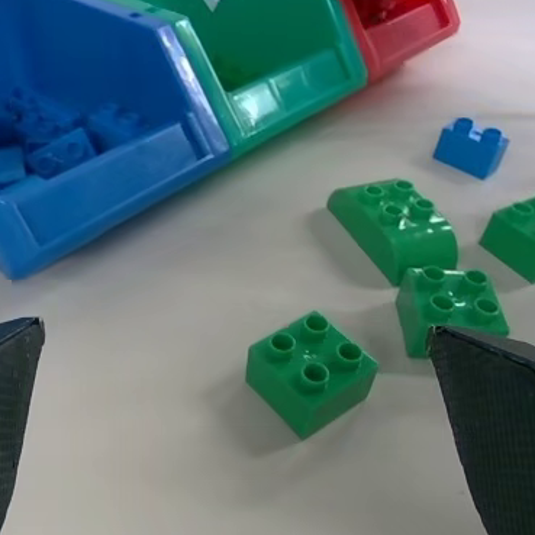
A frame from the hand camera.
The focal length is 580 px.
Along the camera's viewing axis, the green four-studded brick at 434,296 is 212 millimeters out.
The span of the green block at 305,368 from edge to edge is 35 millimeters.
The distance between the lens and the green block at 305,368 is 188 millimeters.
